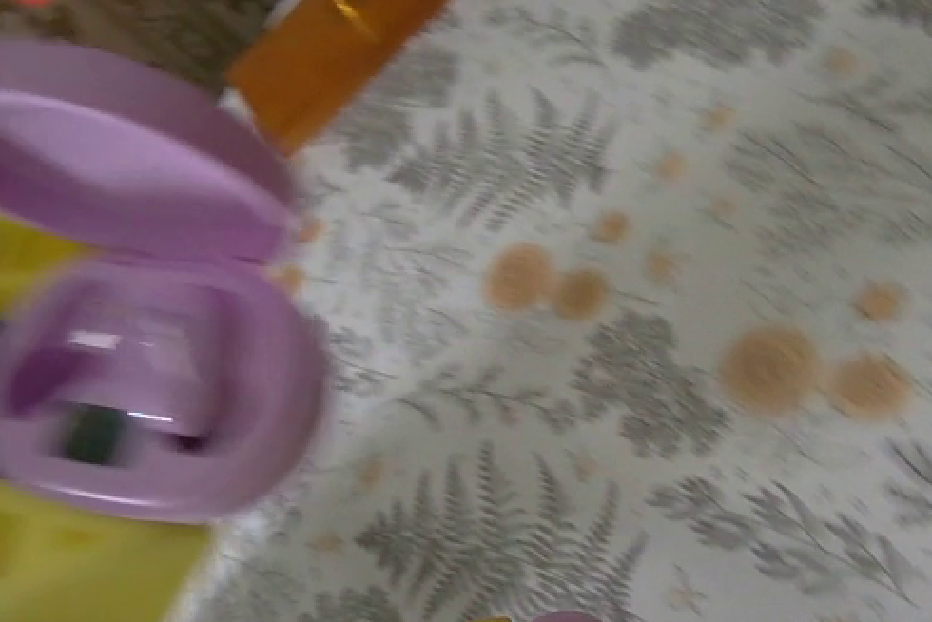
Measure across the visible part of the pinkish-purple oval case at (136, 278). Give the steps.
Real size ≈ 5.9 cm
Edge pixels: (124, 59), (150, 519)
Size in the image = √((150 - 124)² + (519 - 59)²) = 461 px
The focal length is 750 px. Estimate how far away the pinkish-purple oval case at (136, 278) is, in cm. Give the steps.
Distance = focal length · real size / size in the image = 750 · 5.9 / 461 = 9.6 cm
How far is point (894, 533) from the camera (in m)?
0.279
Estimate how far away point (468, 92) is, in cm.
47.3
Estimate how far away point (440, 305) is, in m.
0.419
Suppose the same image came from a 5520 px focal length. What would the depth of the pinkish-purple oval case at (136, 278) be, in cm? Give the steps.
Distance = focal length · real size / size in the image = 5520 · 5.9 / 461 = 70.6 cm
